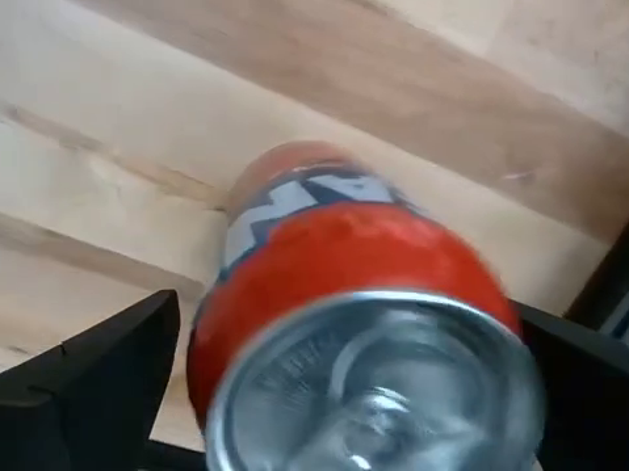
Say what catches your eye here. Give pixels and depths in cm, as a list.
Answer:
- red can (356, 326): 6.4 cm

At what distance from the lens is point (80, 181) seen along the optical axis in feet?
0.542

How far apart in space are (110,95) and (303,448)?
144mm

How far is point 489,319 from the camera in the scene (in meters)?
0.067

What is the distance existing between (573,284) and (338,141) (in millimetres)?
137

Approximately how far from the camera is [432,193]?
0.185 metres

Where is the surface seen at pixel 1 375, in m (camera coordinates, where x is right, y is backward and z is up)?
(-0.047, -0.062, -0.021)

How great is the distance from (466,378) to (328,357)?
0.024 meters

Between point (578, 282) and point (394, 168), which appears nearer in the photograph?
point (394, 168)

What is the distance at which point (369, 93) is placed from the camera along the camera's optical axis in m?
0.168

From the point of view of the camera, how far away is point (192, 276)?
0.185m

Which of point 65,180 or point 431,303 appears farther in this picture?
point 65,180

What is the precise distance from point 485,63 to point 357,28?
5.3 cm

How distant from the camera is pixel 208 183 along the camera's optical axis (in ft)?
0.563

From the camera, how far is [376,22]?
0.159m

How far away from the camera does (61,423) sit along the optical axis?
2.31 inches

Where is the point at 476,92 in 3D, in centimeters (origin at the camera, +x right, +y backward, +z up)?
(6.5, -17.3, 5.7)

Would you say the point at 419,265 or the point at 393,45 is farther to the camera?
the point at 393,45
